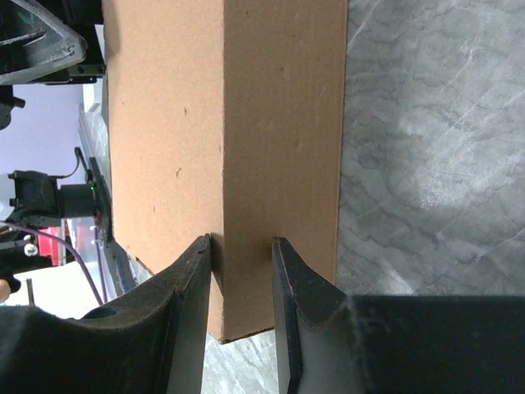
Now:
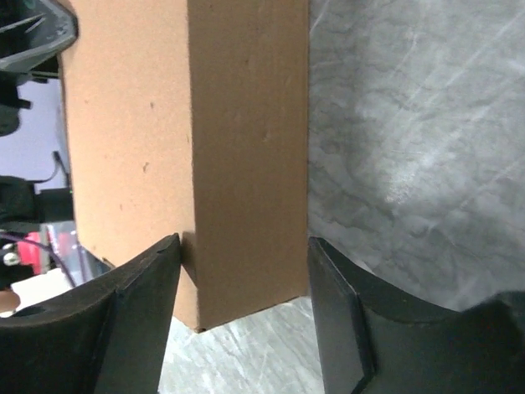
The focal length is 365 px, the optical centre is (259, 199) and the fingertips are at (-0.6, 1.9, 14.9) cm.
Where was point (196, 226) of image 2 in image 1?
[224, 235]
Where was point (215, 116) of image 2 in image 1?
[247, 125]
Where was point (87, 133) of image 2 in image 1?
[123, 134]
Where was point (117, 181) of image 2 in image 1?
[151, 184]
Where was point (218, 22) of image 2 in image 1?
[253, 28]
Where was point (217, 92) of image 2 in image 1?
[251, 104]
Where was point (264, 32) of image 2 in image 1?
[300, 38]
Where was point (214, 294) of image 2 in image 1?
[240, 305]
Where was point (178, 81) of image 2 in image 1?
[212, 89]
